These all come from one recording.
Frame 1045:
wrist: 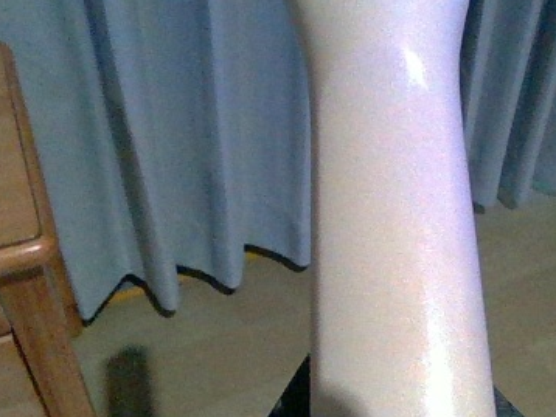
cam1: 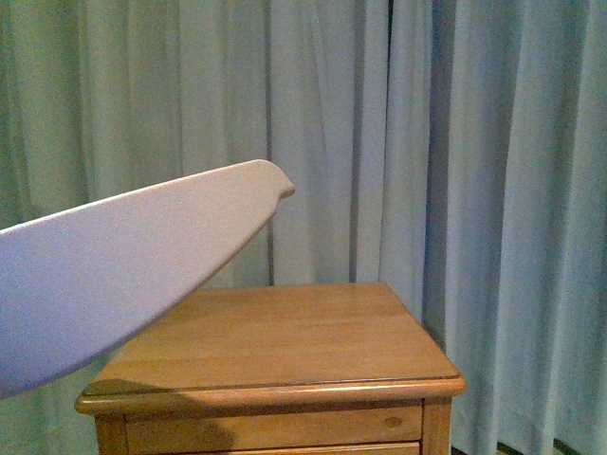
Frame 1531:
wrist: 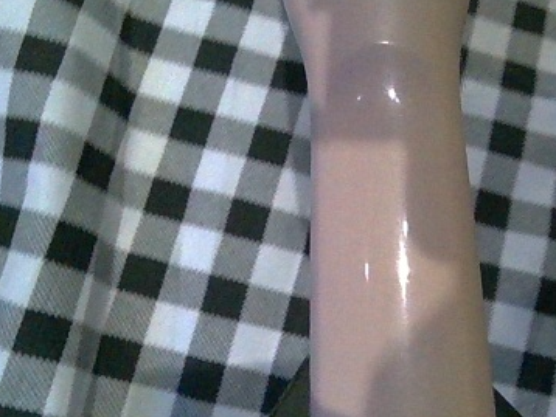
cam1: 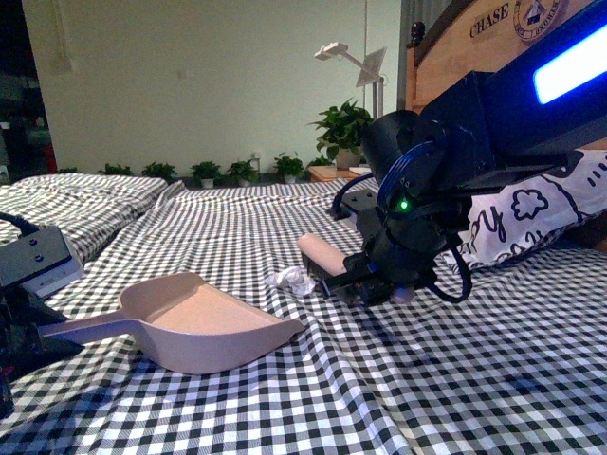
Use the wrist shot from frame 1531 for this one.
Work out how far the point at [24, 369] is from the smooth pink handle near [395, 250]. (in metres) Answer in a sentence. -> The distance separating the point at [24, 369] and the smooth pink handle near [395, 250] is roughly 0.093 meters.
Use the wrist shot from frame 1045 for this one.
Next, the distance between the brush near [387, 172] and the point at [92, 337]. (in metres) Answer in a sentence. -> The brush near [387, 172] and the point at [92, 337] sit about 1.087 meters from each other.
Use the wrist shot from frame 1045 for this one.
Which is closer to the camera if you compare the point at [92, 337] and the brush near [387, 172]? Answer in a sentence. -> Depth-wise, of the point at [92, 337] and the brush near [387, 172], the nearer is the brush near [387, 172].
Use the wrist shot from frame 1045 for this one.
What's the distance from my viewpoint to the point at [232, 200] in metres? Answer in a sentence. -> Judging by eye, the point at [232, 200] is 0.994 meters from the camera.
